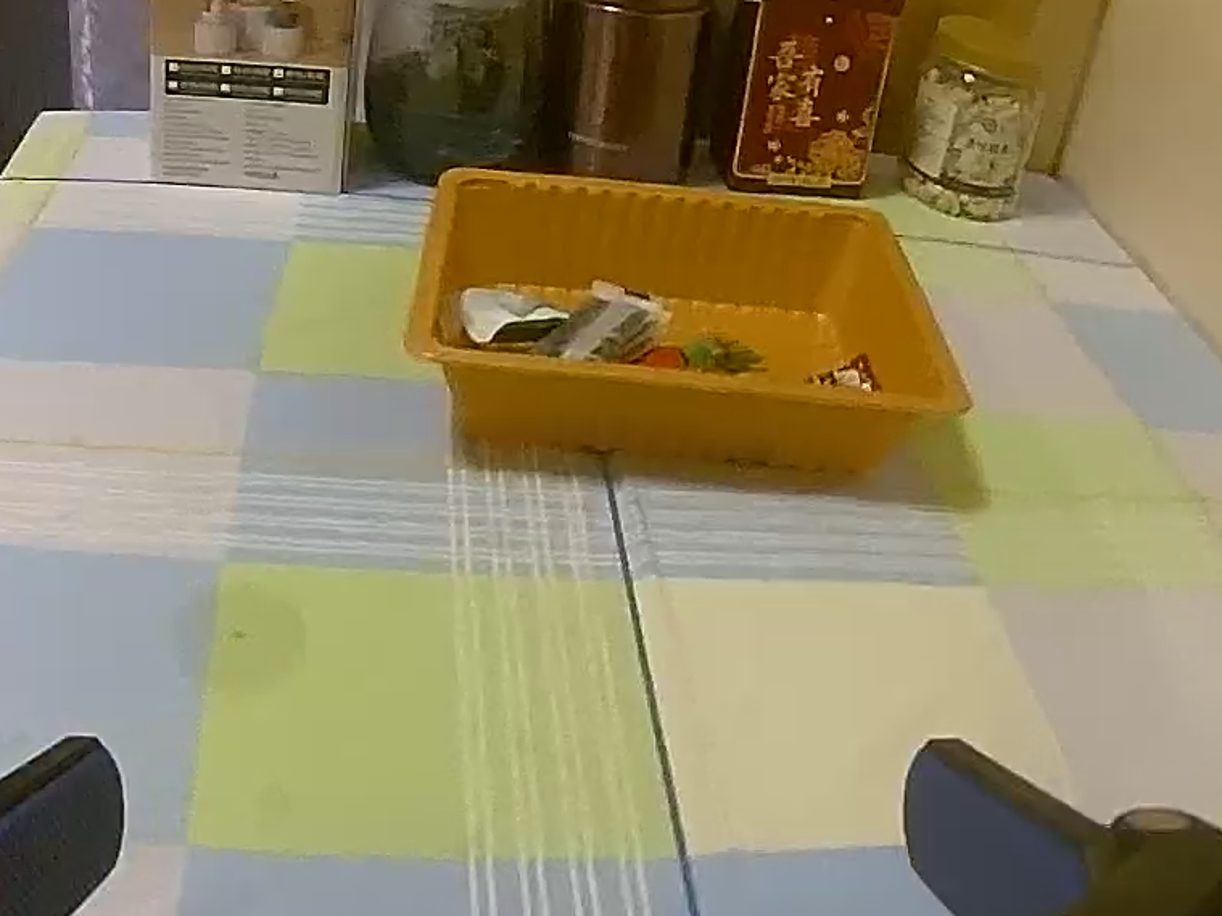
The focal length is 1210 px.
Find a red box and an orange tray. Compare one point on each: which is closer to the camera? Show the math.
Red box: at (815, 108), depth: about 82.4 cm
Orange tray: at (485, 366), depth: about 54.2 cm
Compare the depths: 54.2 < 82.4
Closer to the camera: orange tray
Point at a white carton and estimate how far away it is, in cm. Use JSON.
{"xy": [263, 36], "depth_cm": 72.3}
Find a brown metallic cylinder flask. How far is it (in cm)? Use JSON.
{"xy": [633, 36], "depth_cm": 77.8}
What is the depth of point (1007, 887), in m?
0.106
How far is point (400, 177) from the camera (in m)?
0.825
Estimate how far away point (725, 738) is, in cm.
46.1
